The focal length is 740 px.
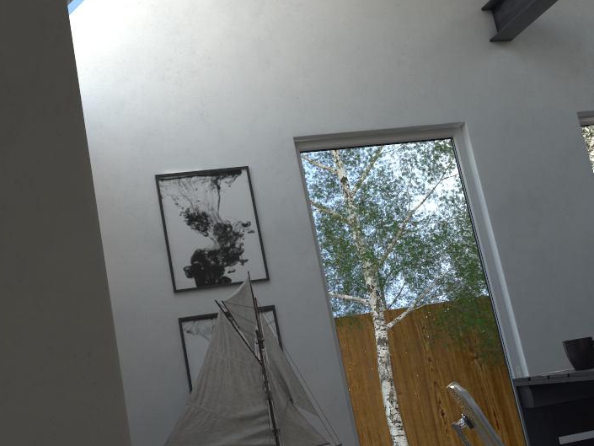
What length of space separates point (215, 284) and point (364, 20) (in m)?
1.70

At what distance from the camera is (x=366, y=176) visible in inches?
156

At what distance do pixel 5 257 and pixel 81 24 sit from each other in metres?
2.40

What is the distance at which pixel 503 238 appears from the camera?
4.01 meters

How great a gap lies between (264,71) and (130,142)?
814 millimetres

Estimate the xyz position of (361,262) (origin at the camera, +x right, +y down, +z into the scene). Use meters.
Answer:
(0.32, 0.20, 3.84)

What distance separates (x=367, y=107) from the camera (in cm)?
398

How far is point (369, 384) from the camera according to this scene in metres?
3.67

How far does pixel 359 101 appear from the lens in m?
3.97

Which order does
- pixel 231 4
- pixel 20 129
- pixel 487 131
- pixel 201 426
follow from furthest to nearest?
pixel 487 131
pixel 231 4
pixel 201 426
pixel 20 129

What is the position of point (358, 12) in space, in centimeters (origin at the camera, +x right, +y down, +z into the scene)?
(33, -114, 412)

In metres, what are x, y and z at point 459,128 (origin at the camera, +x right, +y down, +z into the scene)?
(0.88, -0.51, 4.18)

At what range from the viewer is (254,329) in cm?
301

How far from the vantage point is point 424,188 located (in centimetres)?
406

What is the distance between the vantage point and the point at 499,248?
399cm

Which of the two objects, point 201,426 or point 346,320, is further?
point 346,320

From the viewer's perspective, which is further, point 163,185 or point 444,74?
point 444,74

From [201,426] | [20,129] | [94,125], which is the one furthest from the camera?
[94,125]

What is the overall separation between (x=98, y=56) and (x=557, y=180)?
2.52m

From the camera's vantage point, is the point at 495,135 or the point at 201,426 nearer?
the point at 201,426

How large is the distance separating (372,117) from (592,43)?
4.88 feet

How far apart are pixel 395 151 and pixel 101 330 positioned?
2771 mm

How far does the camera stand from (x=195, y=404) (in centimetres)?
286
